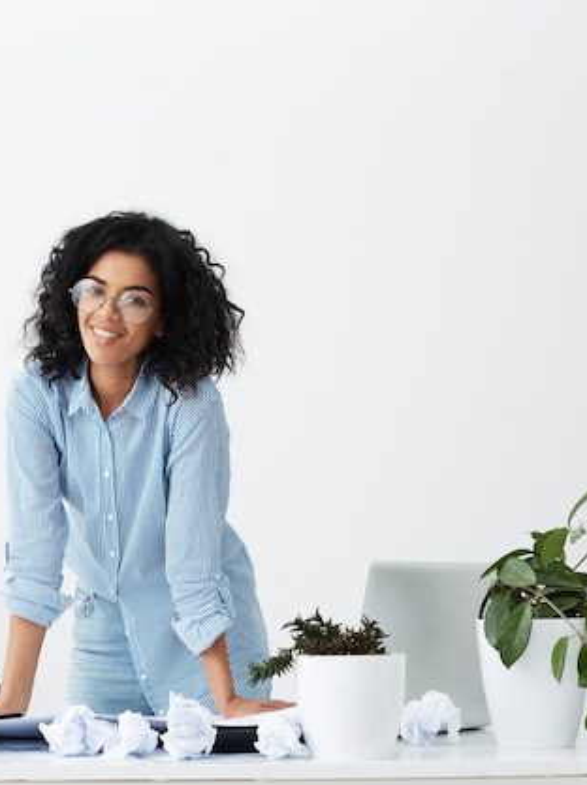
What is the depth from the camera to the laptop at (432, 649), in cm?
167.2
